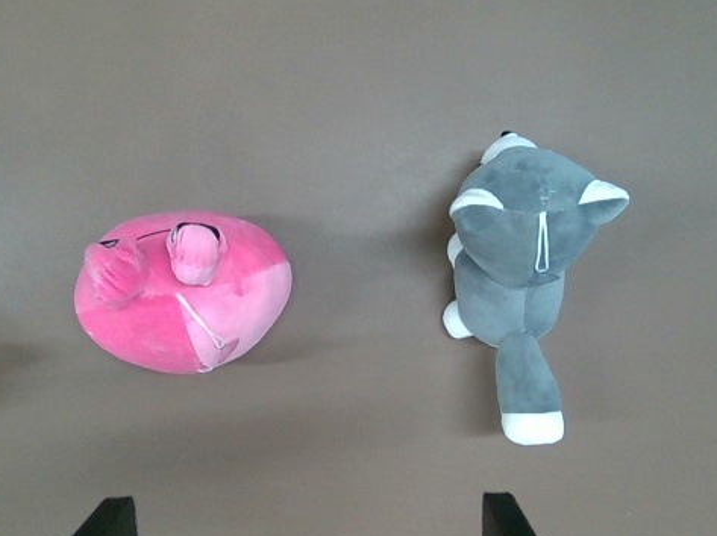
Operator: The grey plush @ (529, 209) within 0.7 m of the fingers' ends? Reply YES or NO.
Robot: YES
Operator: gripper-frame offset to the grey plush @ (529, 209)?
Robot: right 0.153 m, up 0.089 m and forward 0.300 m
